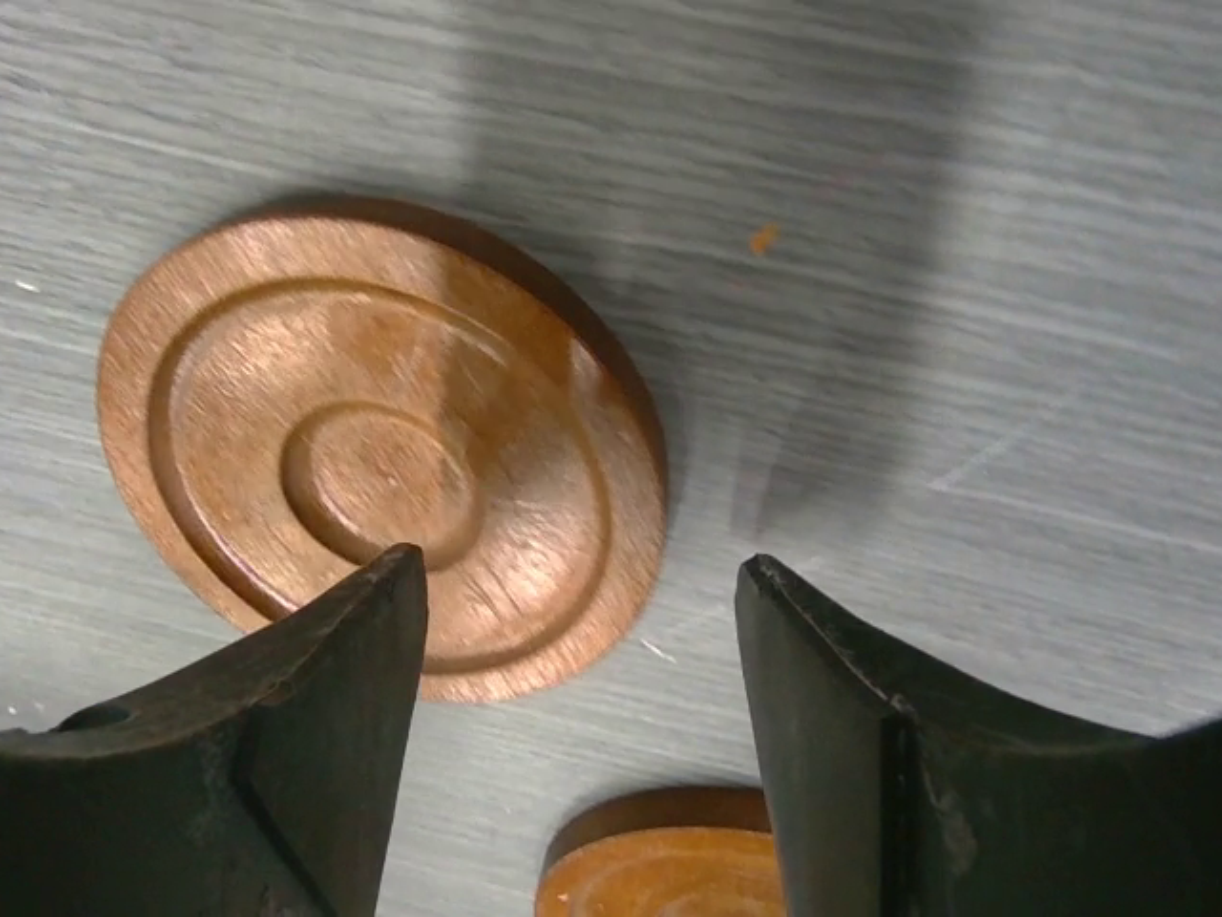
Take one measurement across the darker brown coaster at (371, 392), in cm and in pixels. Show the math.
True span: about 10.6 cm
Edge pixels: (108, 333), (664, 541)
Span in the image = sqrt((664 - 108)^2 + (541 - 333)^2) = 594 px
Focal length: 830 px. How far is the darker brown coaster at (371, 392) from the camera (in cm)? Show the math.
Depth = focal length * true span / span in the image = 830 * 10.6 / 594 = 14.8 cm
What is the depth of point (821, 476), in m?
0.15
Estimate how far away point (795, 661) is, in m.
0.10
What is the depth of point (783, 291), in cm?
13.0
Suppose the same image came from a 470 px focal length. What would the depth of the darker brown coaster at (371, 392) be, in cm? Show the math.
Depth = focal length * true span / span in the image = 470 * 10.6 / 594 = 8.4 cm
